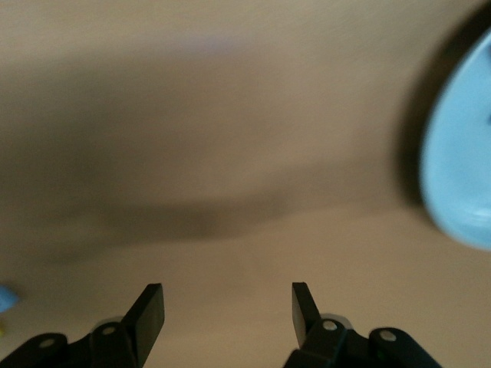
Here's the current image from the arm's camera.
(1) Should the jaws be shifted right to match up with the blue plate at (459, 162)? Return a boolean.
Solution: true
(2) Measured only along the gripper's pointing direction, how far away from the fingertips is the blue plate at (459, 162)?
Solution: 6 centimetres
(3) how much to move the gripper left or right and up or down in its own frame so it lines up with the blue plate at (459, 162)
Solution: right by 17 centimetres, up by 7 centimetres
